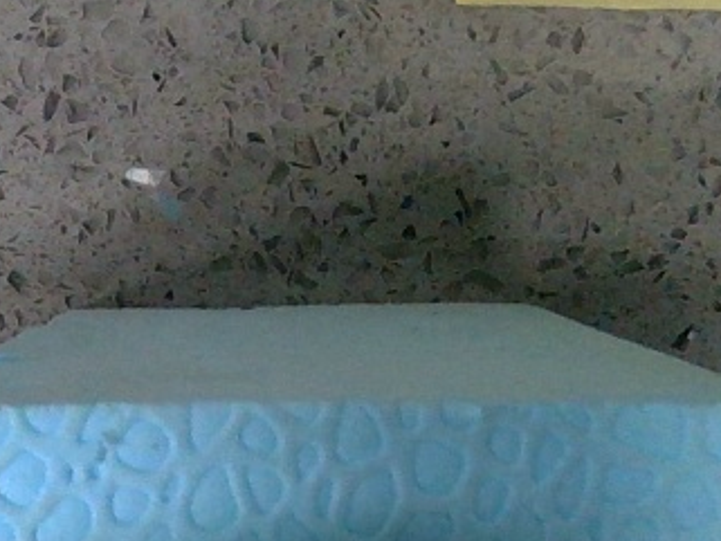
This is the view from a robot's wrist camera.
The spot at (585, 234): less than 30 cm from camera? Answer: Yes
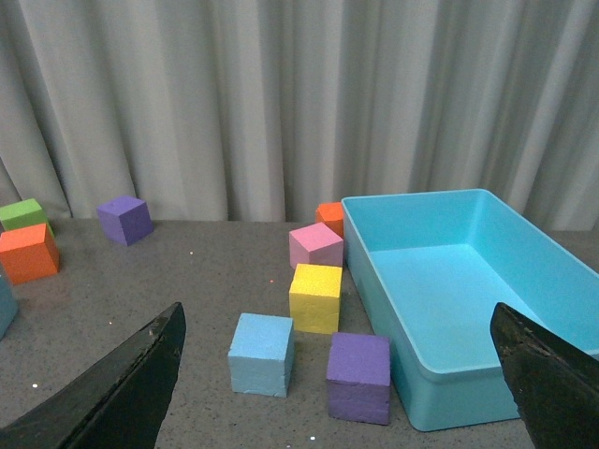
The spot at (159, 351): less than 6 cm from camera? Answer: No
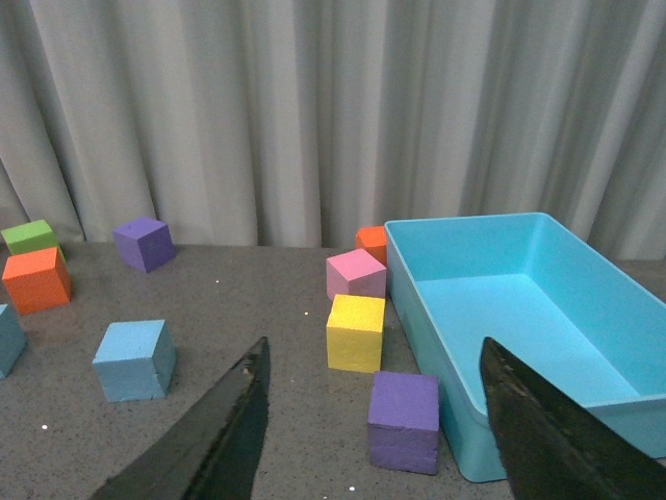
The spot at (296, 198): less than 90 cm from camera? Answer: Yes
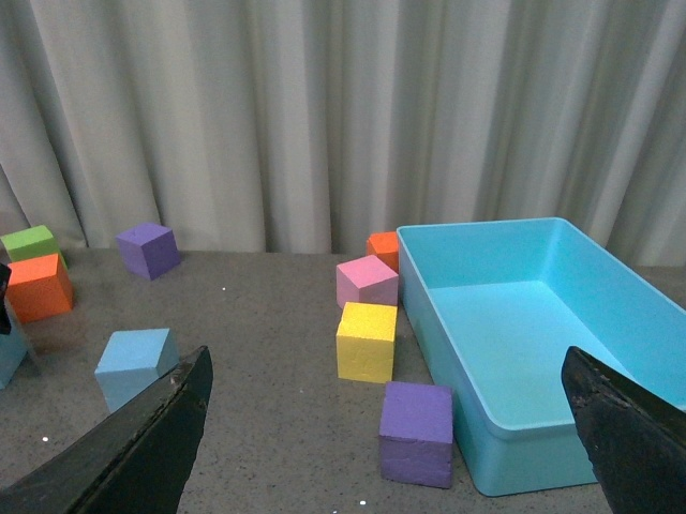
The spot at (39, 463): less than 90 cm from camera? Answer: Yes
